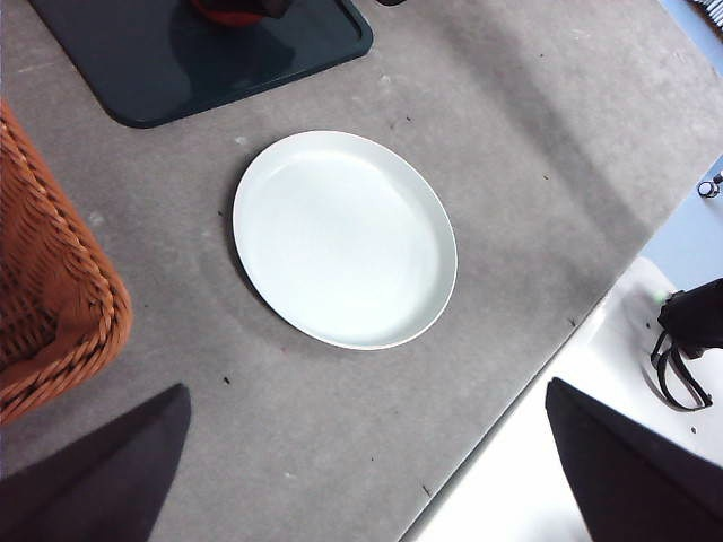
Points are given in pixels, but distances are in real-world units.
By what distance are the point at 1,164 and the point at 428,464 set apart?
1.077ft

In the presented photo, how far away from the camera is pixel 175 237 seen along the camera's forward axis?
0.36 metres

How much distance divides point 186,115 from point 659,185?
0.56 m

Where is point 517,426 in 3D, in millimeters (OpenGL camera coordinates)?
(121, -126, -420)

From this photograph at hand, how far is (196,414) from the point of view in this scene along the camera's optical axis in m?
0.32

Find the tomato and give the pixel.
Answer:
[232, 11]

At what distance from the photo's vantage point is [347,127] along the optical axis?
46.5 cm

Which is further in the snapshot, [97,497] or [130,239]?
[130,239]

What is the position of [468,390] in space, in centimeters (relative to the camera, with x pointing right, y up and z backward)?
(7.9, -9.5, -41.2)

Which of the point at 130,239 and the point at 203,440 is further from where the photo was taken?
the point at 130,239

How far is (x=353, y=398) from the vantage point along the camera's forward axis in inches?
14.54

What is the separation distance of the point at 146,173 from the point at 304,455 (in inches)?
8.91

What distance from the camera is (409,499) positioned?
35.8cm

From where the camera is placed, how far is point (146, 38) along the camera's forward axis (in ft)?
1.33

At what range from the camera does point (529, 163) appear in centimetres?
55.3

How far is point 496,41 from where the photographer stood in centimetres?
61.4

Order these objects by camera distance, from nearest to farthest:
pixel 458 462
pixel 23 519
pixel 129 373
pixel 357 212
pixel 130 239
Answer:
pixel 23 519, pixel 129 373, pixel 130 239, pixel 458 462, pixel 357 212

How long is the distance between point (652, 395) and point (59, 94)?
1.848 ft
